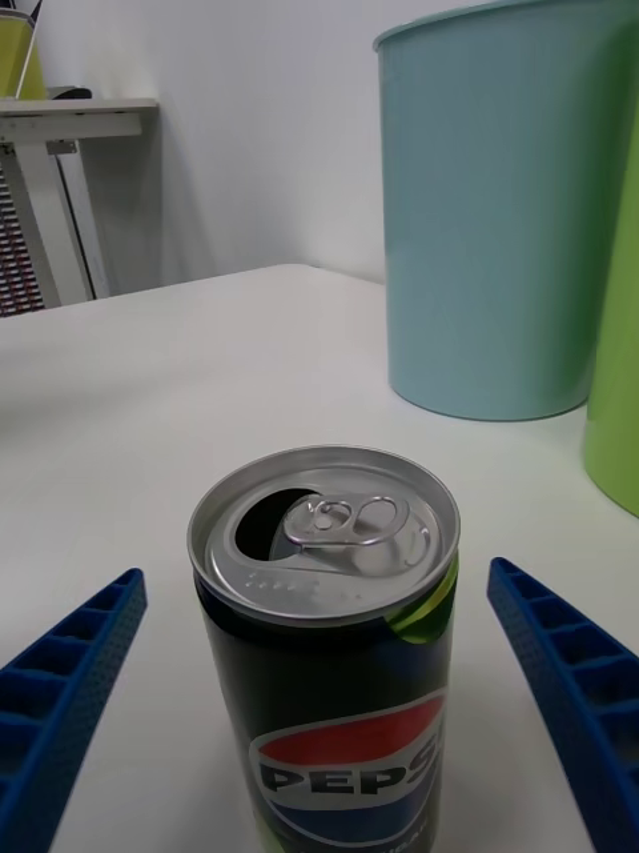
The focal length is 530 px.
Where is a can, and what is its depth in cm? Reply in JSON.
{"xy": [324, 627], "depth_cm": 8.0}
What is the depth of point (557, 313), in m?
0.303
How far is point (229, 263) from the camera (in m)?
1.168
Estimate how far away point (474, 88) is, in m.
0.257
